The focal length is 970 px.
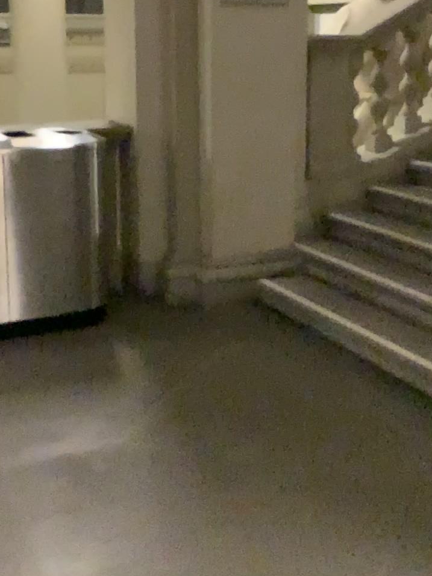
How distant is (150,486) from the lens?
3398mm

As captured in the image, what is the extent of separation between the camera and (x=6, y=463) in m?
3.58

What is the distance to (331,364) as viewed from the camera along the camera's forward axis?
4.57 m

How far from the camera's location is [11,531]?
311 cm

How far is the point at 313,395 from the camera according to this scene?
4200mm

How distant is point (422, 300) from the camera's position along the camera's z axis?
15.6 ft

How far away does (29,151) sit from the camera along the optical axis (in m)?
4.80

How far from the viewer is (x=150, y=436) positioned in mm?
3804

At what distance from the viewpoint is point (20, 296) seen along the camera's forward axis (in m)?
5.00
